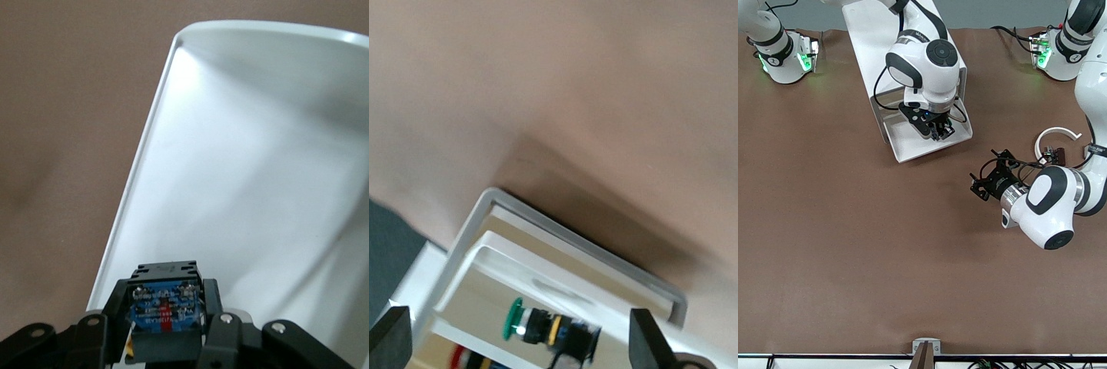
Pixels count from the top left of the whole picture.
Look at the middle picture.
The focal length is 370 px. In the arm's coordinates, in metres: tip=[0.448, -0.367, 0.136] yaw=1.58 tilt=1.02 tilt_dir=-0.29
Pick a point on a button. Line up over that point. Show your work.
Button: pixel (550, 325)
Where the gripper would land: (623, 102)
Gap right in the picture ≈ 0.003 m
Gap up in the picture ≈ -0.127 m
Picture right, in the arm's axes = (cos(yaw), sin(yaw)) = (cos(1.58), sin(1.58)) = (-0.009, 1.000)
Picture up, in the arm's axes = (-sin(yaw), cos(yaw)) = (-1.000, -0.009)
Move = gap right × picture right + gap up × picture up = 0.003 × (-0.009, 1.000) + (-0.127) × (-1.000, -0.009) = (0.127, 0.004) m
New position = tip + move = (0.448, -0.367) + (0.127, 0.004) = (0.575, -0.363) m
Length of the move = √(0.127² + 0.004²) = 0.127 m
Lined up before the move (within 0.02 m)? 0.127 ≥ 0.02, so no
